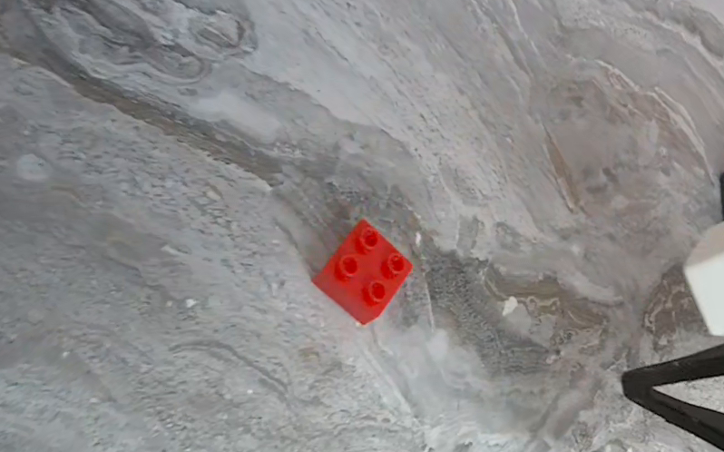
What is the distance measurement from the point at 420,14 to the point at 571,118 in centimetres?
10.9

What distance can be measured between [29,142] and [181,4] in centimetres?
8.7

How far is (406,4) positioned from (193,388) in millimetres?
221

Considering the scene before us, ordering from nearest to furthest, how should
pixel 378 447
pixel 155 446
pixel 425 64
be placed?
pixel 155 446 → pixel 378 447 → pixel 425 64

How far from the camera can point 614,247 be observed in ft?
1.208

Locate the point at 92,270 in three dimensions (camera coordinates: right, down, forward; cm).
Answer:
(-9.9, 1.9, 27.0)

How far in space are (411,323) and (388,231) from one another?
4.5 cm

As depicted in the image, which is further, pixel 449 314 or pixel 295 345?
pixel 449 314

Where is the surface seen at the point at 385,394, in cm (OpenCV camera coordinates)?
(1.1, 7.6, 29.1)

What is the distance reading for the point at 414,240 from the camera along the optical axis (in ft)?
1.053

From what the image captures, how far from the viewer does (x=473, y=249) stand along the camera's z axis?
1.089ft

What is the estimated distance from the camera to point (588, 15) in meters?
0.418

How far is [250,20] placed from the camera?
326 mm

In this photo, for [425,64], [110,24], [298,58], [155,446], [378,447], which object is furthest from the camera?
[425,64]

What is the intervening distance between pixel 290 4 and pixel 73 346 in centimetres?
17.9

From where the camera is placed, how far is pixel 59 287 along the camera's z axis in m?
0.265

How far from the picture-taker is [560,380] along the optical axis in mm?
325

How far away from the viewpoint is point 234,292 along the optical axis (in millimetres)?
284

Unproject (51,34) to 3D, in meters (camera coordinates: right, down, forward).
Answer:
(-0.116, -0.067, 0.294)

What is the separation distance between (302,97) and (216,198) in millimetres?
65

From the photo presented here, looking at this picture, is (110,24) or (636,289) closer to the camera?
(110,24)

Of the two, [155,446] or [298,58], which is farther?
[298,58]

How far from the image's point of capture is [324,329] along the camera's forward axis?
292mm
